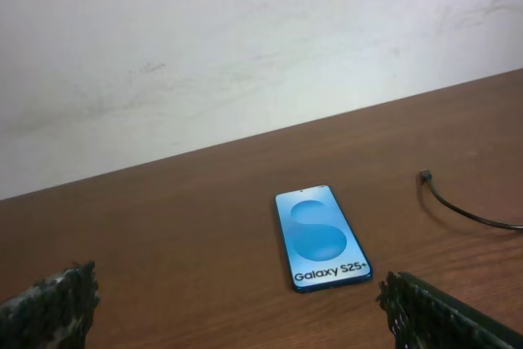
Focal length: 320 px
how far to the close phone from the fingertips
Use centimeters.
23.9 cm
